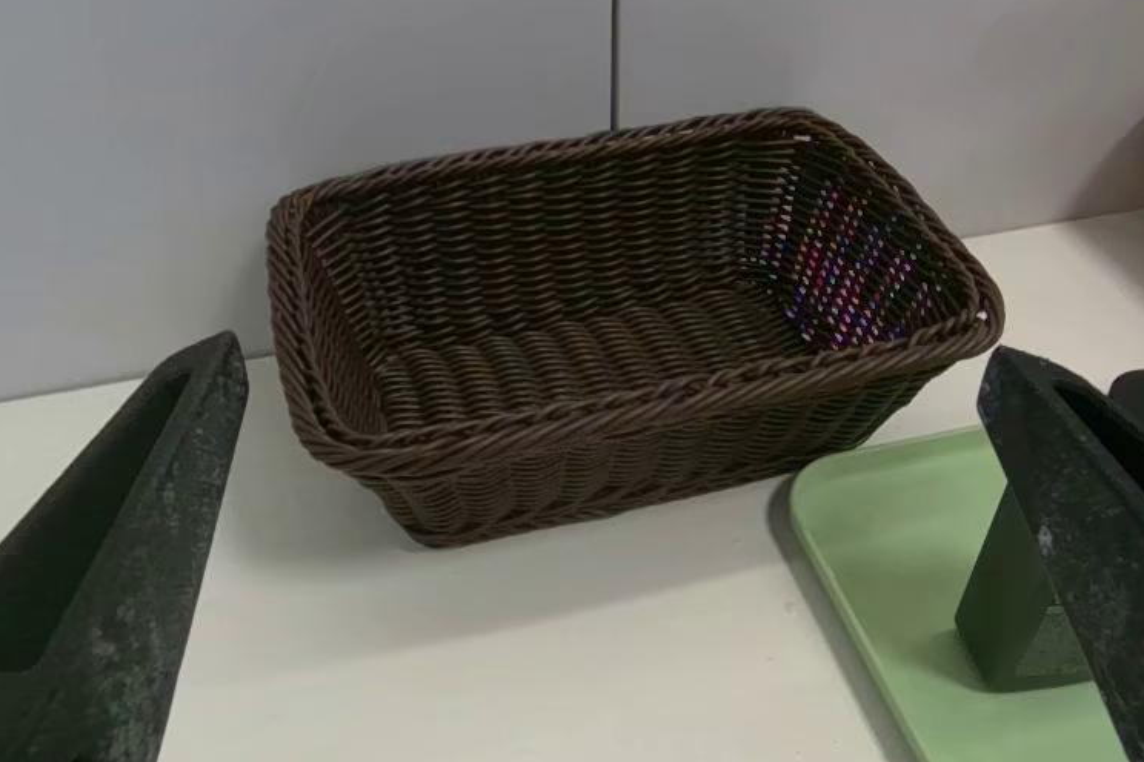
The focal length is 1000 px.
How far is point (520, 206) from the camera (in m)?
0.51
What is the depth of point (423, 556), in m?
0.45
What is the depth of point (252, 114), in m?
0.46
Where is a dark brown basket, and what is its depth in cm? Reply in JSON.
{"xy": [629, 317], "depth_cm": 55.3}
